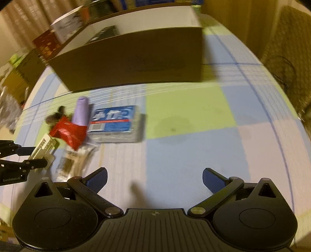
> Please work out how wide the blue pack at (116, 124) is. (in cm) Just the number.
5.7
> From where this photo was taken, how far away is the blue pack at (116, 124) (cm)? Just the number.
21.4
